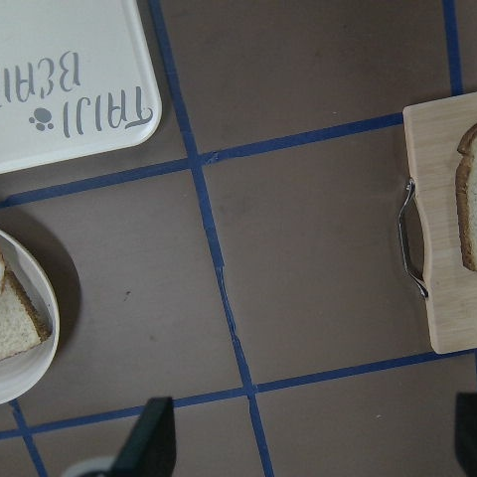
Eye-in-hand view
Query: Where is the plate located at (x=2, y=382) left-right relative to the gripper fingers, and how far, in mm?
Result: 289 millimetres left
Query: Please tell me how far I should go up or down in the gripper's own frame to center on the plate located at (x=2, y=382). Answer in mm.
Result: 119 millimetres down
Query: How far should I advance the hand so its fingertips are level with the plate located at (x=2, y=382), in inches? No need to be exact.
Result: 11 inches
